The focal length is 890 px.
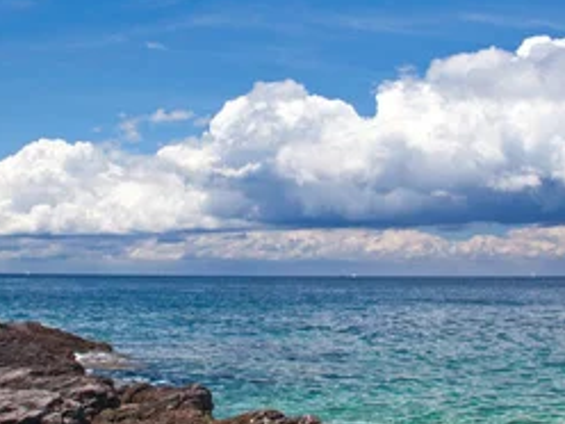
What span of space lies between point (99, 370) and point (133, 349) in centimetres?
1072

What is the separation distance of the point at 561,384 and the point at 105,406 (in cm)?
1822

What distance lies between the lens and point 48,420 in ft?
73.6

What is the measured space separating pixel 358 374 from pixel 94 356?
1397 cm

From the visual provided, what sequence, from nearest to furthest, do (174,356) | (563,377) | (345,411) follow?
1. (345,411)
2. (563,377)
3. (174,356)

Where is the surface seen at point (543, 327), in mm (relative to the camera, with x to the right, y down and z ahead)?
(20025, 8828, 68518)

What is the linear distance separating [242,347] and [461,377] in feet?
56.3

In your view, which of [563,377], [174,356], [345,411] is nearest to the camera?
[345,411]

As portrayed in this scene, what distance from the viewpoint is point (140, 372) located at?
39.2 m

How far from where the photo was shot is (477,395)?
30775 millimetres

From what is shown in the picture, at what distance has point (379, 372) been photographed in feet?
125

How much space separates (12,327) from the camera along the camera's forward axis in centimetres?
4429

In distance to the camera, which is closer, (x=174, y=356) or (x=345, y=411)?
(x=345, y=411)

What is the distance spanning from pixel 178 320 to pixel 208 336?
57.9 feet

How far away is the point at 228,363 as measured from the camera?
42378mm

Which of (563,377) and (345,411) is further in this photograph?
(563,377)

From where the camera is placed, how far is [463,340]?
2180 inches

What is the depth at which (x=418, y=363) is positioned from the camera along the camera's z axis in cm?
4160

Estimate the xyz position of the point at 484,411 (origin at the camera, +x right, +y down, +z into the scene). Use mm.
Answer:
(6184, 6106, 27463)

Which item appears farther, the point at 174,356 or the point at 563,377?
the point at 174,356

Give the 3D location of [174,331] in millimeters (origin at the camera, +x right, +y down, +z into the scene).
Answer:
(-7581, 8402, 63114)

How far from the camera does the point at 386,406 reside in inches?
1126

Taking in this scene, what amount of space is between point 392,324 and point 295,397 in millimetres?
42583
